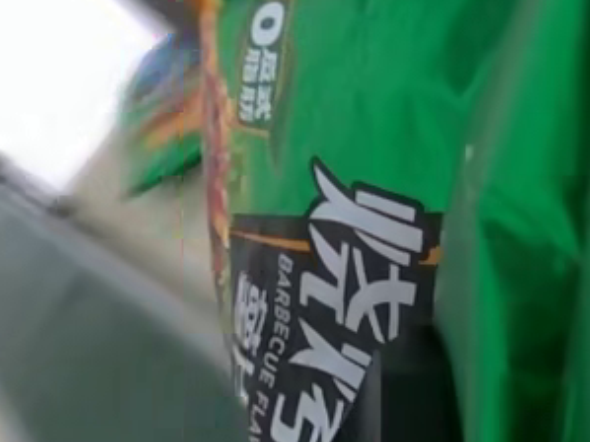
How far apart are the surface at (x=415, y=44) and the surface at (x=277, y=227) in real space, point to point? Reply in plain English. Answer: As the crow flies, the surface at (x=415, y=44) to the surface at (x=277, y=227) is 3.9 cm.
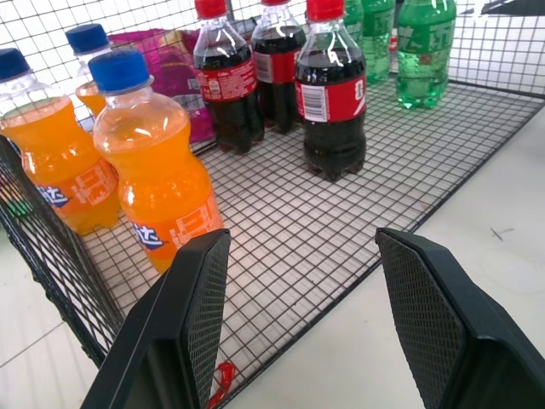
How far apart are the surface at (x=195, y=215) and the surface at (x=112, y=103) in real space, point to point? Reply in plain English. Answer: As the crow flies, the surface at (x=195, y=215) to the surface at (x=112, y=103) is 8.4 cm.
